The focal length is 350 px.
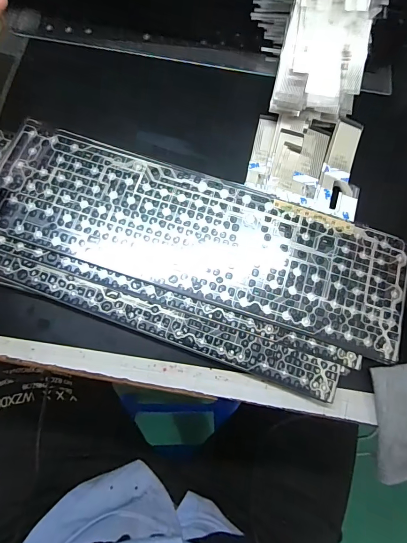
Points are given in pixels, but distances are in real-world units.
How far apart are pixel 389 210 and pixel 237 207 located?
7.75 inches

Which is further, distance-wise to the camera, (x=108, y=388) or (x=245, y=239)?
(x=108, y=388)

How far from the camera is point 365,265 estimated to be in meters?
0.346

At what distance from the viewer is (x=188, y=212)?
0.347 metres

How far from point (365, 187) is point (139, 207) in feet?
0.947

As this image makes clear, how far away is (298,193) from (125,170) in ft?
0.601

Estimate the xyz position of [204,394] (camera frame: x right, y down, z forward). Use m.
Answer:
(0.001, 0.111, 0.327)

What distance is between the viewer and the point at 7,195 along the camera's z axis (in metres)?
0.343

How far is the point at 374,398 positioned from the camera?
334mm

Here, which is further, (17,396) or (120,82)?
(17,396)

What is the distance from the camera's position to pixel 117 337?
1.072 ft

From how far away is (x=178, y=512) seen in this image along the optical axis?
1.486 feet

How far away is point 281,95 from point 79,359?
321mm

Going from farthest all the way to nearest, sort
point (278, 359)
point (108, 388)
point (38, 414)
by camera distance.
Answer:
1. point (108, 388)
2. point (38, 414)
3. point (278, 359)

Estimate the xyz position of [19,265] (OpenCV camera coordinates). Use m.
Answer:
(-0.175, -0.007, 0.331)

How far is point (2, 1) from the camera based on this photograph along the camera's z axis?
29.7cm

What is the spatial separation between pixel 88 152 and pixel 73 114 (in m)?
0.064

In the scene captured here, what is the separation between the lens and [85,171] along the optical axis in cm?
35.4

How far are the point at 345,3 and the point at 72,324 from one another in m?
0.378

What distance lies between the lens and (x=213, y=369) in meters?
0.333

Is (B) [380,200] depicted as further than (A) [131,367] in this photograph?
Yes

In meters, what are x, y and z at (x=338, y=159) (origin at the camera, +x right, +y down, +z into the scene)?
(0.146, -0.122, 0.364)

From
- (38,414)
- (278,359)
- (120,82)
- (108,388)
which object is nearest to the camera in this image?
(278,359)
